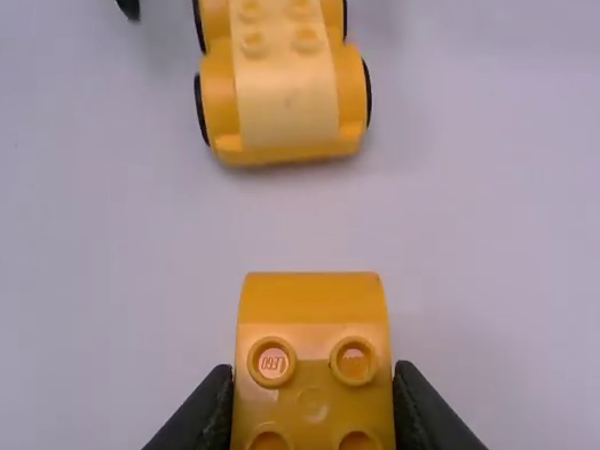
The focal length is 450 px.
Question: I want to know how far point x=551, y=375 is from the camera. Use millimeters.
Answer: 134 millimeters

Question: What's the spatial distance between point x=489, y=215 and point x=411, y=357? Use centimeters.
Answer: 6 centimeters

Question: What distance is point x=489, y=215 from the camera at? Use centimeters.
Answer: 16 centimeters

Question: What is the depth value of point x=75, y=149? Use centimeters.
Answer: 18 centimeters

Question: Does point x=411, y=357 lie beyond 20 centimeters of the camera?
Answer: no

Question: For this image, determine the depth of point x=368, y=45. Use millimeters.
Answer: 202 millimeters

